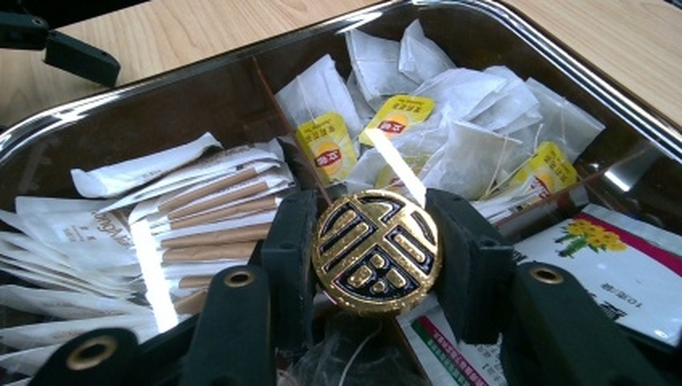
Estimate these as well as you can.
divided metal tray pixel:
x=563, y=61
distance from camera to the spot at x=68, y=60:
0.23 m
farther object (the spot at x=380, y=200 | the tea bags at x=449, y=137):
the tea bags at x=449, y=137
